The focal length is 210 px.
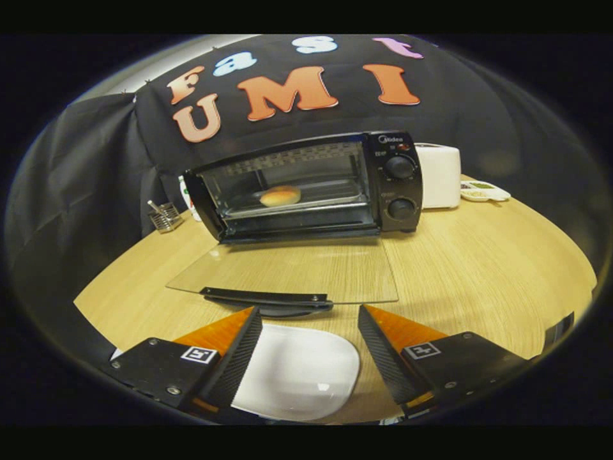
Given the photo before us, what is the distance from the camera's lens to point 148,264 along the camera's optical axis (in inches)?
15.98

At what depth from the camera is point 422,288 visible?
0.19m

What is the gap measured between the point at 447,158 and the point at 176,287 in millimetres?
549

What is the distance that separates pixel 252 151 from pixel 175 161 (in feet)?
2.97

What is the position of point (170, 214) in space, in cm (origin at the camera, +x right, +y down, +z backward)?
(-47.8, -6.8, -62.1)

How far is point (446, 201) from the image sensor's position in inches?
13.12

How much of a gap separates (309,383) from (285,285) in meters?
0.15

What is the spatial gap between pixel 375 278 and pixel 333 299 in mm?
58

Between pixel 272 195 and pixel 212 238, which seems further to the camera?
pixel 212 238

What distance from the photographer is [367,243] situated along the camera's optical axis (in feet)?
0.98

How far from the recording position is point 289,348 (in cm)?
16.0

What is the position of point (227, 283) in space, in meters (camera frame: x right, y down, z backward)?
(-0.118, 0.089, -0.284)

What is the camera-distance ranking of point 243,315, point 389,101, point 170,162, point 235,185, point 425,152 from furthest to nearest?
1. point 170,162
2. point 389,101
3. point 235,185
4. point 425,152
5. point 243,315

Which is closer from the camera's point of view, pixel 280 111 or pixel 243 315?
pixel 243 315

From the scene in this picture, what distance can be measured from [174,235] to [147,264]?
176 millimetres

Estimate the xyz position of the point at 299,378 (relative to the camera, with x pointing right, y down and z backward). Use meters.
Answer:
(-0.006, 0.138, -0.129)

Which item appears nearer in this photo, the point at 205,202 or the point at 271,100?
the point at 205,202

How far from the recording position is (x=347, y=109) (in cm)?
62.1

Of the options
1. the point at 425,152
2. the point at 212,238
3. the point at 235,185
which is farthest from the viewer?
the point at 212,238

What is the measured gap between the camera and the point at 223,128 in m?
0.74

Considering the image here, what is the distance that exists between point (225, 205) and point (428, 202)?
0.38 metres

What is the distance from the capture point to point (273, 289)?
0.832 ft

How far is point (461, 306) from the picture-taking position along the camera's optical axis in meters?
0.15
